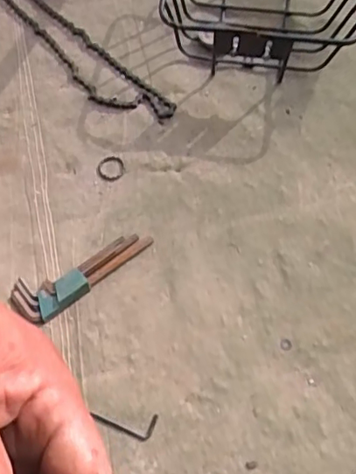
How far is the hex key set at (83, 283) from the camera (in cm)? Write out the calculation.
Endpoints: (23, 317), (137, 234)
True size ≈ 17.1 cm
Size in pixels = √((137 − 23)² + (317 − 234)²) = 141 px
Focal length ≈ 560 px
Distance = focal length × true size / size in pixels = 560 × 17.1 / 141 = 67.9 cm
